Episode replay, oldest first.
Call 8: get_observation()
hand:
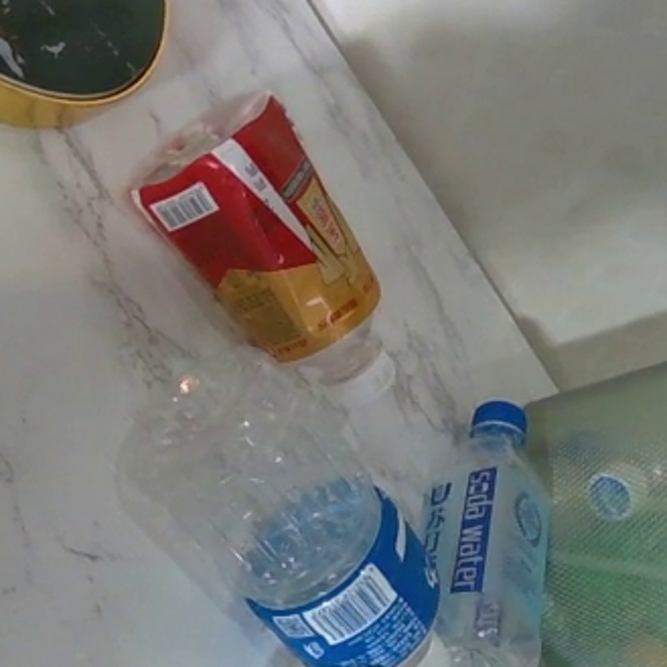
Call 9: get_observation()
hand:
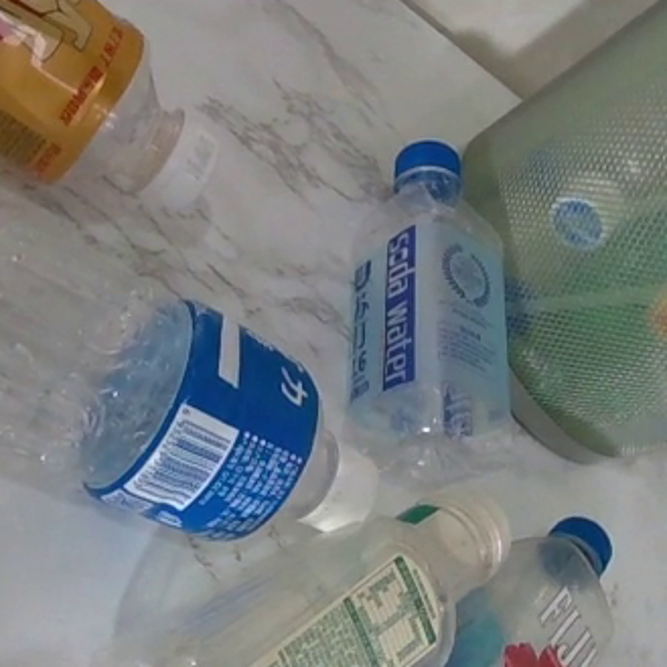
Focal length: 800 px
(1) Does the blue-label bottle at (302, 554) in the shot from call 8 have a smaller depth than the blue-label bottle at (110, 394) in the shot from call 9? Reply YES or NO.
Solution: NO.
